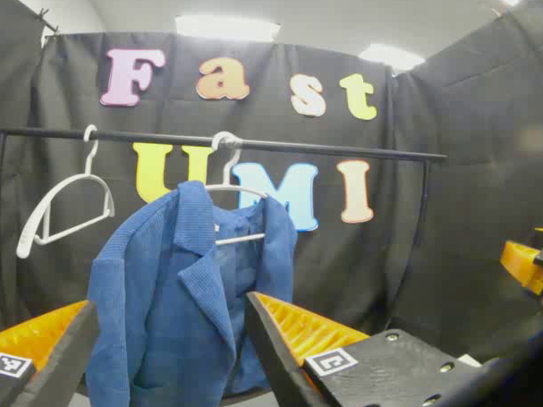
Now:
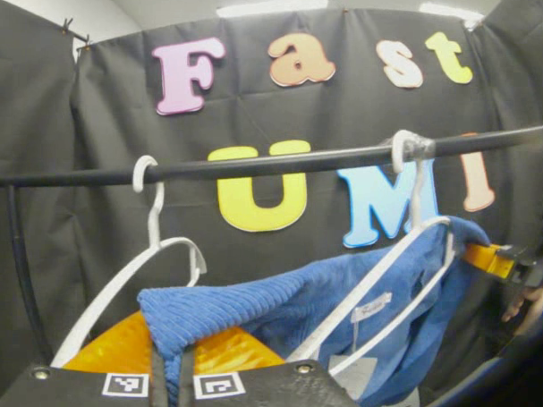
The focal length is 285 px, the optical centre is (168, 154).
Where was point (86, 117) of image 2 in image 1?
[42, 97]
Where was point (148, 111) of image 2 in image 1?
[93, 99]
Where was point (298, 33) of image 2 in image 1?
[228, 57]
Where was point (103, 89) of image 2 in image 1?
[60, 75]
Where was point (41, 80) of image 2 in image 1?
[13, 60]
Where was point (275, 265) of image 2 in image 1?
hidden
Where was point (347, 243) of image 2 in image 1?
hidden
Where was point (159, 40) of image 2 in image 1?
[115, 43]
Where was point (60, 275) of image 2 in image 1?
[1, 223]
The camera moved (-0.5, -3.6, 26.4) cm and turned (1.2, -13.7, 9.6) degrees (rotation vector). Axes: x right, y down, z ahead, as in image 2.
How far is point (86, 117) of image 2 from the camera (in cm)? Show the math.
Match in image 1: (42, 97)
Lens distortion: too large to triangulate
Depth by eye ≈ 109.1 cm
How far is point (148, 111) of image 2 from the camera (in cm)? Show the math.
Match in image 1: (93, 99)
Lens distortion: too large to triangulate
Depth by eye ≈ 106.5 cm
